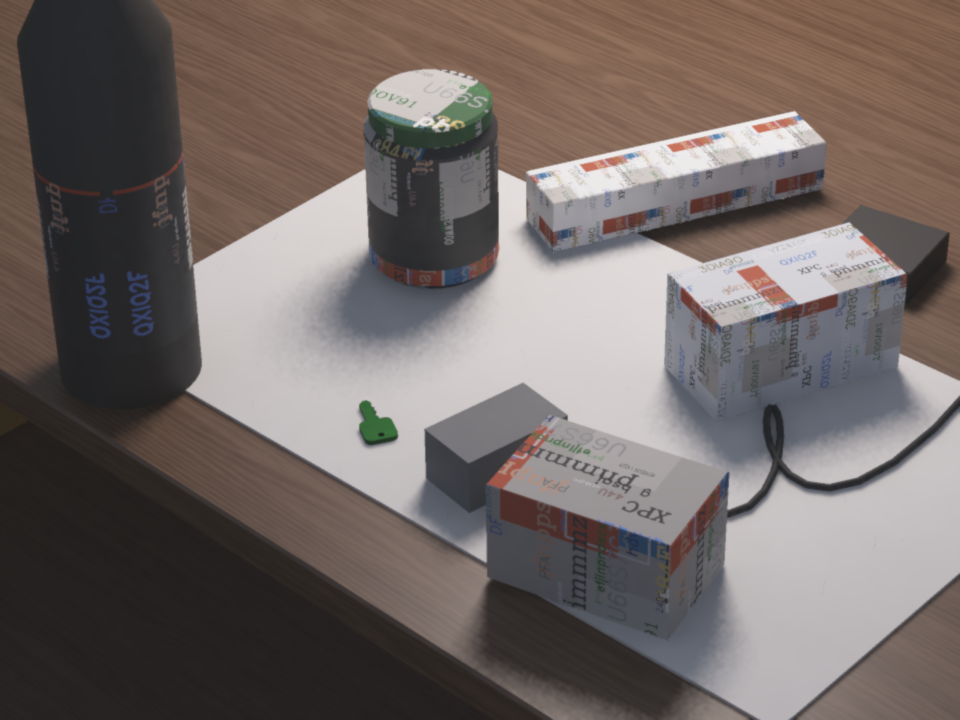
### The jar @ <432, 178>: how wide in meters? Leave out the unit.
0.08

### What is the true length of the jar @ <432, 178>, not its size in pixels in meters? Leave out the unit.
0.14

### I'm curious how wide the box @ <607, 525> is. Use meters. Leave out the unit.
0.10

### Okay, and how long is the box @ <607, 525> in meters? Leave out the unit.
0.14

